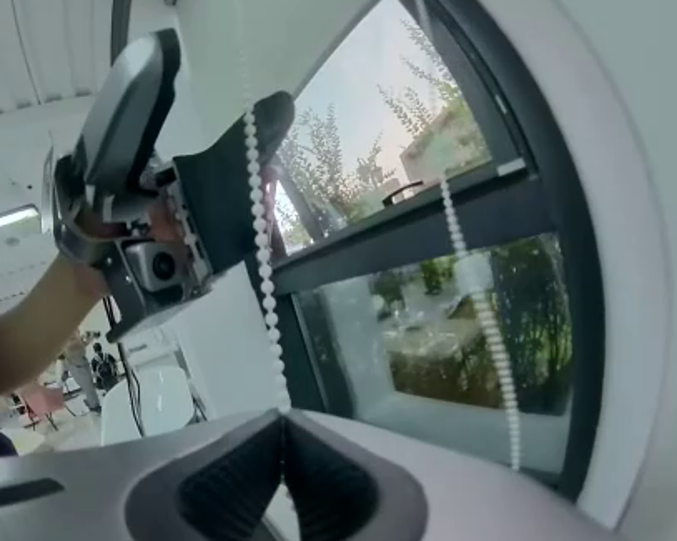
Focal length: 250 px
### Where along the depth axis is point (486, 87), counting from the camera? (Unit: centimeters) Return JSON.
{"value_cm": 25.0}

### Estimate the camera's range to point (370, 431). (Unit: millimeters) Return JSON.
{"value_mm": 84}

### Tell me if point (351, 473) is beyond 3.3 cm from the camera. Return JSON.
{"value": true}

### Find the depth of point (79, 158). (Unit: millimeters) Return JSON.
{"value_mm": 90}

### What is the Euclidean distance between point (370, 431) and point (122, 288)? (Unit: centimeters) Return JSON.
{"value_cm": 15.2}

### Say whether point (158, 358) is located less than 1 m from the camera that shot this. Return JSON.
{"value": false}

